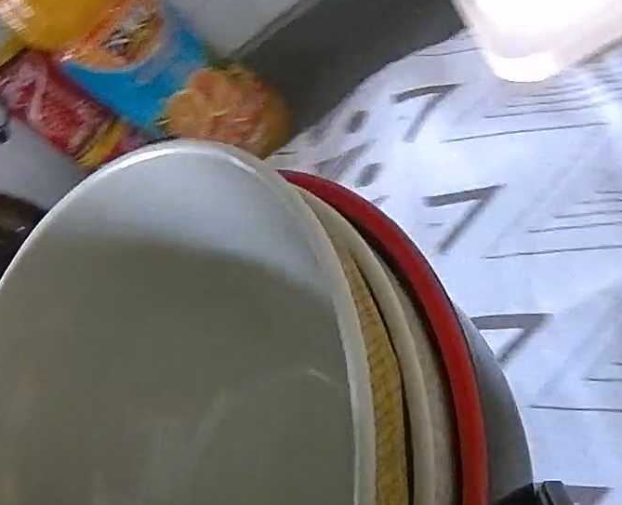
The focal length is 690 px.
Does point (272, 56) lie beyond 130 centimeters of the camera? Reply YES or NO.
NO
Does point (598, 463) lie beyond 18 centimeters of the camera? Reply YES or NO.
YES
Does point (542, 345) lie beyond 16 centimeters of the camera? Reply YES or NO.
YES
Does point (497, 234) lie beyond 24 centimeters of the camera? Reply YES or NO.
YES
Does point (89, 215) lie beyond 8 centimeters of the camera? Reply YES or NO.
YES
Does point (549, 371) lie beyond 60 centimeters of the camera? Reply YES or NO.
NO
